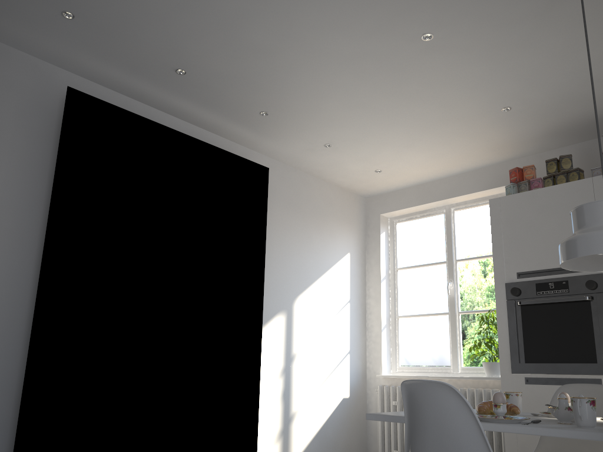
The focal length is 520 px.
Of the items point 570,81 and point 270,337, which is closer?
point 570,81

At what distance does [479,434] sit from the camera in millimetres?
1589

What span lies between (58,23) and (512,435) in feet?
11.9

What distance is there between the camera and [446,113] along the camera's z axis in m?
3.58

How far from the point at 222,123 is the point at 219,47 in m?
0.92

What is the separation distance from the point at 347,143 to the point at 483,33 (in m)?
1.50

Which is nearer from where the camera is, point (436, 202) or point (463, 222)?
point (436, 202)

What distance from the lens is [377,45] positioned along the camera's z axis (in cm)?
285

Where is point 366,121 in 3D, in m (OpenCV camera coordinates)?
(0.46, -0.89, 3.71)

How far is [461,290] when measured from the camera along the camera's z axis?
11.8 metres

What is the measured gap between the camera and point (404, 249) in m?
5.08

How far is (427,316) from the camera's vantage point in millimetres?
4774

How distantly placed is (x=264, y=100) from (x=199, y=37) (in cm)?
73

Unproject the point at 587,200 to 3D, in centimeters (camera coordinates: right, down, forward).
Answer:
(184, -29, 336)

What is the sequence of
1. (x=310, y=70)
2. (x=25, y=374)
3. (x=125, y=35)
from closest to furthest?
1. (x=25, y=374)
2. (x=125, y=35)
3. (x=310, y=70)

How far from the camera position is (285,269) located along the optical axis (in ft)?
14.1

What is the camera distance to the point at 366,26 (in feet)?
8.87

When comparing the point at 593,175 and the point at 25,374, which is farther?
the point at 593,175

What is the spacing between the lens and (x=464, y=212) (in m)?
12.2

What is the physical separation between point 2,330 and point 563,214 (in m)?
3.42

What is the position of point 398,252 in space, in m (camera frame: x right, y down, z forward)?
(0.95, 0.06, 5.13)

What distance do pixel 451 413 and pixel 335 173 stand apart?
325 cm

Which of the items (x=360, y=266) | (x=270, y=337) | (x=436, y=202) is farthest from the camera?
(x=360, y=266)
